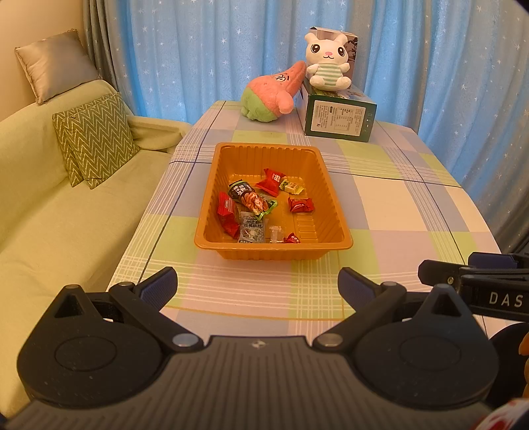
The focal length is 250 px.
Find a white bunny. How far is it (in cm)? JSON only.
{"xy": [326, 56], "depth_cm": 56.4}
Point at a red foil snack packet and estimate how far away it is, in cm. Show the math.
Pixel: (298, 205)
Opposite edges: (288, 205), (313, 203)
Apparent size = sqrt((313 - 288)**2 + (205 - 203)**2) = 25 px
Actual size ~ 4.8 cm
Distance from the camera = focal length * actual size / apparent size = 250 * 4.8 / 25 = 48.0 cm
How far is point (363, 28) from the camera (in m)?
0.64
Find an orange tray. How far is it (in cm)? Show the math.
Pixel: (322, 230)
Opposite edges: (203, 199), (339, 204)
Apparent size = sqrt((339 - 203)**2 + (204 - 199)**2) = 136 px
Actual size ~ 21.3 cm
Distance from the camera = focal length * actual size / apparent size = 250 * 21.3 / 136 = 39.2 cm
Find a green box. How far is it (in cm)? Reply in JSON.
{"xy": [344, 114], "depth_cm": 63.0}
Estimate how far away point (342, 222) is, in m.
0.35
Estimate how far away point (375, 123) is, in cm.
81.1
